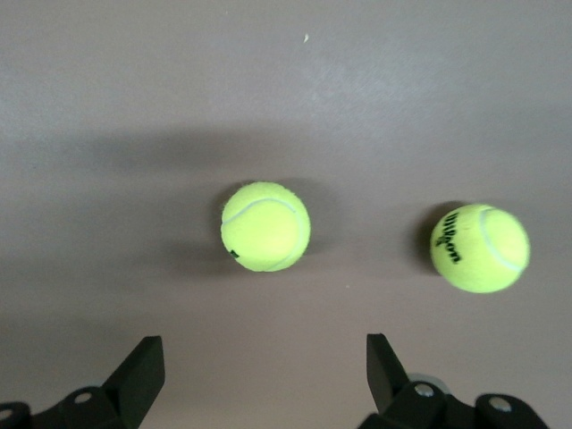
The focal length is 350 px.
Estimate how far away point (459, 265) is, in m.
0.252
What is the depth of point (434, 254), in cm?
27.2
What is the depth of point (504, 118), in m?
0.275
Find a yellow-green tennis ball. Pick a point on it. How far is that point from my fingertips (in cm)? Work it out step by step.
Where the fingertips would meet: pixel (265, 341), depth ≈ 16.4 cm
Yellow-green tennis ball: pixel (479, 241), depth ≈ 24.5 cm
Ahead = object depth - fingertip depth = 24.5 - 16.4 = 8.1 cm
Right of the fingertips ≈ 14.7 cm
Down from the fingertips ≈ -4.1 cm
Total distance = √(ahead² + right² + down²) = √(8.1² + 14.7² + (-4.1)²) = 17.3 cm
